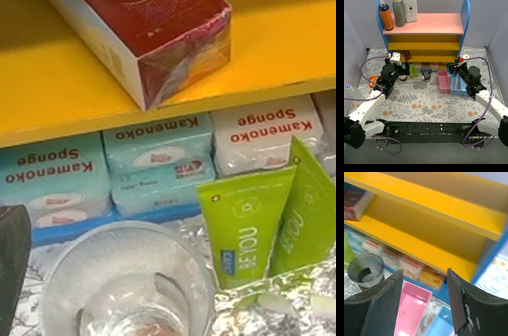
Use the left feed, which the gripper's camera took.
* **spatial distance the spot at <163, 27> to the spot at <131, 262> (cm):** 12.9
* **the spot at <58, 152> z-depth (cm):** 37.2
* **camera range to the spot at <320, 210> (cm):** 27.4
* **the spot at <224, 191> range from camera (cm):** 26.3
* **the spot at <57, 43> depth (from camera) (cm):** 31.8
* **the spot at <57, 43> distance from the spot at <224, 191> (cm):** 12.9
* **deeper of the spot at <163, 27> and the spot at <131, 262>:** spot at <131, 262>
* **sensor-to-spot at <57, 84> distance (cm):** 30.5
